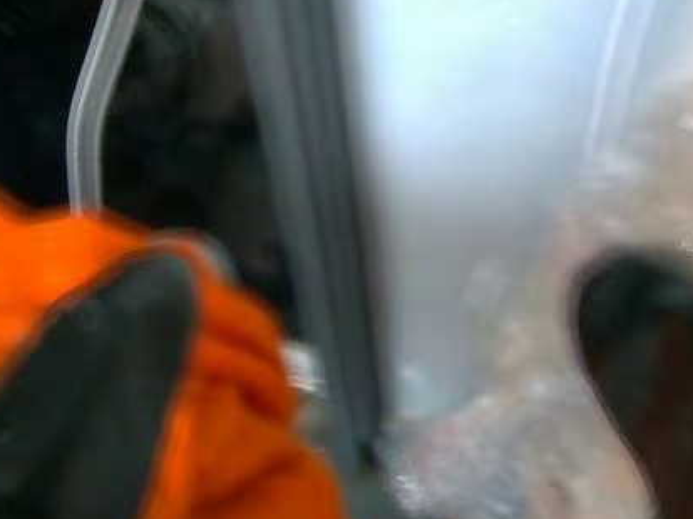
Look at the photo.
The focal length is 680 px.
The camera is separated from point (400, 302) by 89.1 cm.
The distance between the lens and point (280, 87) is 68.4 cm.
The range from the camera to point (298, 188) is 76.0 cm.
The camera sees point (590, 2) at a depth of 55.7 cm.
The distance between the camera and point (424, 380) comes out to 96.1 cm.
